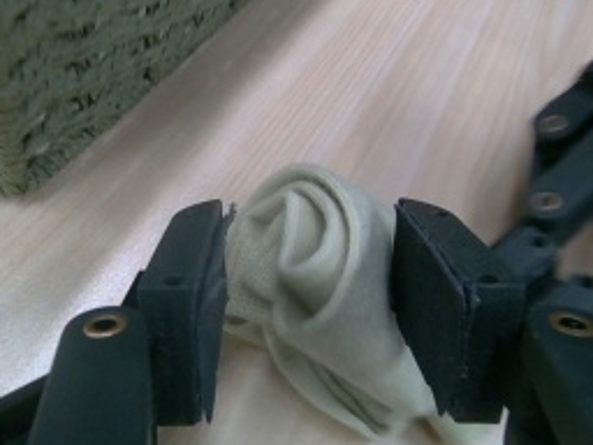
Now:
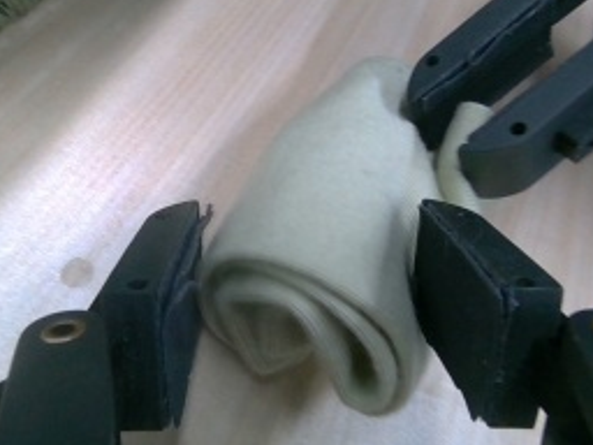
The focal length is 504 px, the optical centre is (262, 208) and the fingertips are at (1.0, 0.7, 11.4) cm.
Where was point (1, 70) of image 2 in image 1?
[85, 179]
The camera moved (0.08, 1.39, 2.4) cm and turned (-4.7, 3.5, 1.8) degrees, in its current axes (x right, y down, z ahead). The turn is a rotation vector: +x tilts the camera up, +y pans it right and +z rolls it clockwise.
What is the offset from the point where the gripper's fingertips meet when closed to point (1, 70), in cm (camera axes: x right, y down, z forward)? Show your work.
In image 1: (85, 179)
Lens distortion: small
With the camera's turn undone = (85, 179) rotated by (4.7, -3.5, -1.8) degrees = (47, 142)
Disparity in y = 142 - 70 = 72 px
Pixels from centre = 142 - 208 = -66 px
Depth = (focal length × move down - pixels from centre × move ahead) / disparity = (504 × 1.39 - (-66) × 2.4) / 72 = (700.56 - (-158.4)) / 72 = 858.96 / 72 = 11.9 cm
Right of the camera = (x - centre x) × depth / focal length = (1 - 262) × 11.9 / 504 = -6.2 cm
Down from the camera = (y - centre y) × depth / focal length = (70 - 208) × 11.9 / 504 = -3.3 cm
From the fingertips = (right, down, depth) - fingertips = (-6.2, -3.3, 11.9) - (1.0, 0.7, 11.4) = (-7.2, -4.0, 0.5) cm
If I closed now, would that point be between the fingertips? no
